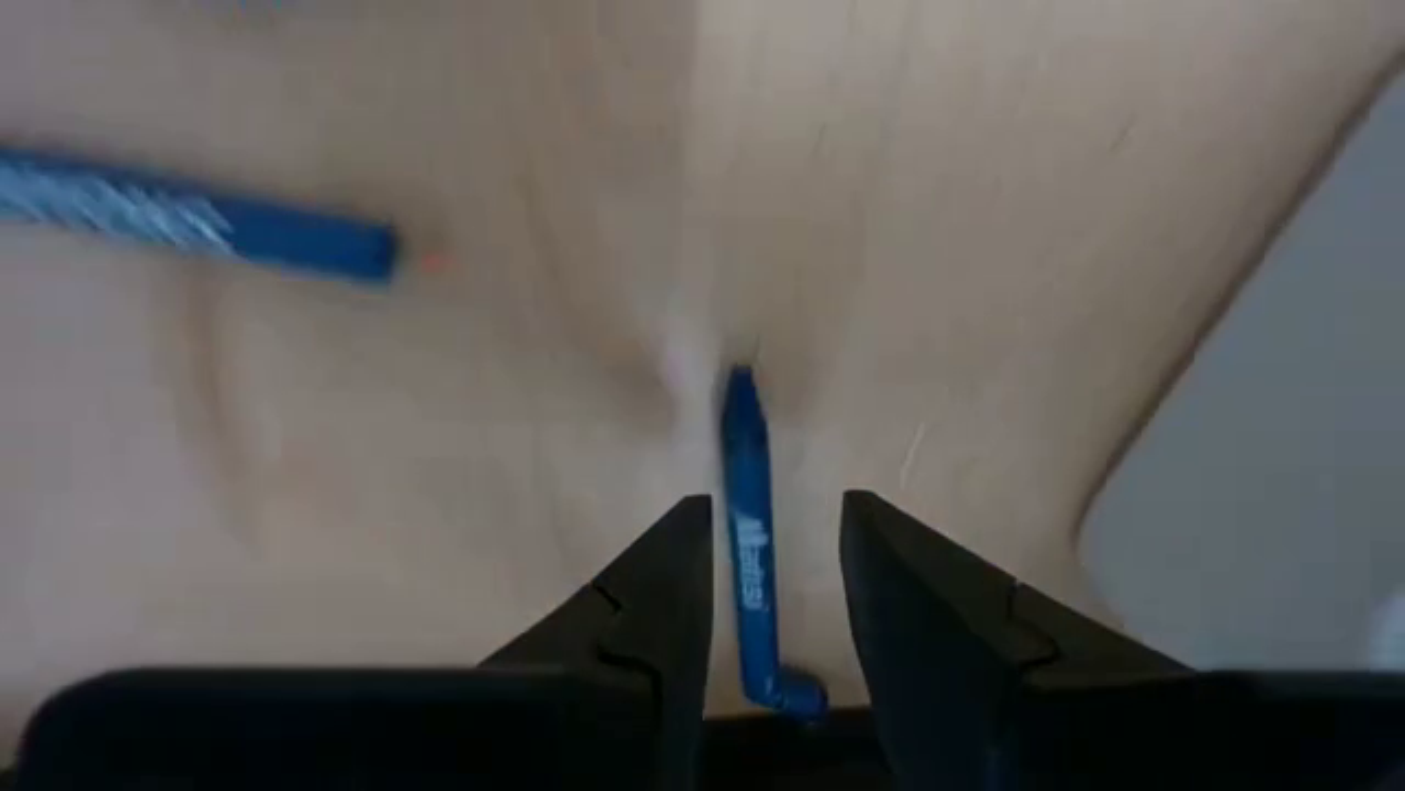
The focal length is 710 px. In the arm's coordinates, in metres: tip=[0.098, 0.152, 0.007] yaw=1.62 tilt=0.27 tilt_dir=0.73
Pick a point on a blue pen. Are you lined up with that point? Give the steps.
Blue pen: at (754, 539)
Spot straight below the gripper: (756, 468)
Gap right in the image ≈ -0.001 m
Gap up in the image ≈ -0.015 m
Image right, in the arm's axes = (cos(yaw), sin(yaw)) = (cos(1.62), sin(1.62)) = (-0.049, 0.999)
Image up, in the arm's axes = (-sin(yaw), cos(yaw)) = (-0.999, -0.049)
Move = gap right · image right + gap up · image up = -0.001 · (-0.049, 0.999) + (-0.015) · (-0.999, -0.049) = (0.015, 0.000) m
Goal = tip + move = (0.098, 0.152) + (0.015, 0.000) = (0.113, 0.152) m
Distance to move = √(0.015² + 0.000²) = 0.015 m
Lined up (within 0.02 m)? 0.015 < 0.02, so yes
